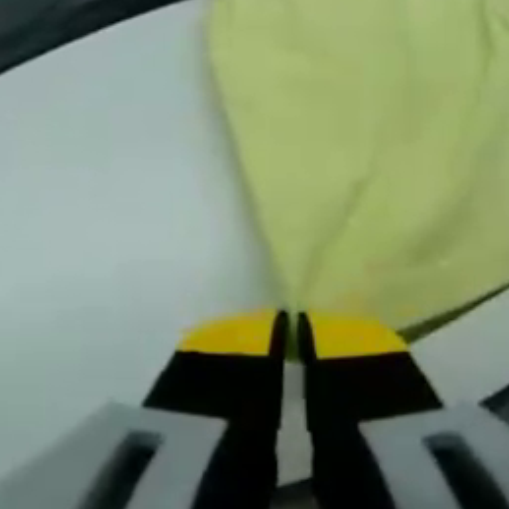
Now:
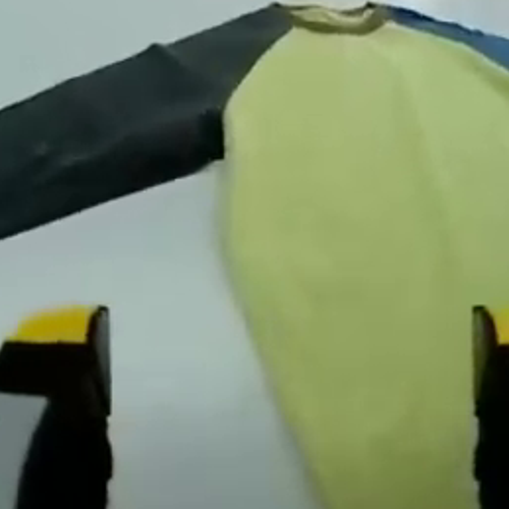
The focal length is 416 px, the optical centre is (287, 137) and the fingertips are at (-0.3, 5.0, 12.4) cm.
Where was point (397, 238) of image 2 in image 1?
[370, 62]
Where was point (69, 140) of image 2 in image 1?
out of view
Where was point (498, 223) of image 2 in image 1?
[472, 61]
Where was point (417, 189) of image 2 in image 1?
[397, 30]
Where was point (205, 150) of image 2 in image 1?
out of view
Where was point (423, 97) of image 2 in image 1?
out of view
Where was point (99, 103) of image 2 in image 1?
out of view
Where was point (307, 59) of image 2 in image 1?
out of view
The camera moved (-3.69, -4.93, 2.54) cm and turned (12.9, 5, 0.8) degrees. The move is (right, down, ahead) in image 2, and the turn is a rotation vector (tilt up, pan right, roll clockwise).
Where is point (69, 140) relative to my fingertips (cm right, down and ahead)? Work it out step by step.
Match in image 1: out of view, so can't triangulate
Estimated depth ~ 24.3 cm
Right of the camera ~ -14.1 cm
Down from the camera ~ 0.2 cm
Offset = (right, down, depth) - fingertips = (-14.1, 0.2, 24.3) - (-0.3, 5.0, 12.4) = (-13.8, -4.8, 11.9) cm
Is that point where the fingertips would close? no
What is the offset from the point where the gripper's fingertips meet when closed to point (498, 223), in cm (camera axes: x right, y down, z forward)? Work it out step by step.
Match in image 1: (472, 61)
Lens distortion: too large to triangulate
Estimated depth ~ 23.6 cm
Right of the camera ~ 13.4 cm
Down from the camera ~ 5.4 cm
Offset = (right, down, depth) - fingertips = (13.4, 5.4, 23.6) - (-0.3, 5.0, 12.4) = (13.7, 0.4, 11.2) cm
Is that point where the fingertips would close? no
